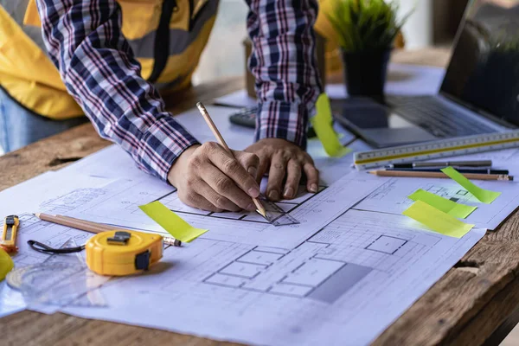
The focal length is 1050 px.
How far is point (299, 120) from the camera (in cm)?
156.2
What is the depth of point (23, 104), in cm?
179.2
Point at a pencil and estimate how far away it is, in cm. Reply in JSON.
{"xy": [92, 227], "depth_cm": 126.0}
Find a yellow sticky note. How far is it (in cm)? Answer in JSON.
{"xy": [437, 220], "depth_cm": 127.2}
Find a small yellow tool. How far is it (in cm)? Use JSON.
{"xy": [123, 252], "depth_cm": 113.9}
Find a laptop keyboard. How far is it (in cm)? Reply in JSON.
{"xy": [437, 117], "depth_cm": 174.5}
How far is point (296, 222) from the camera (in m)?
1.29
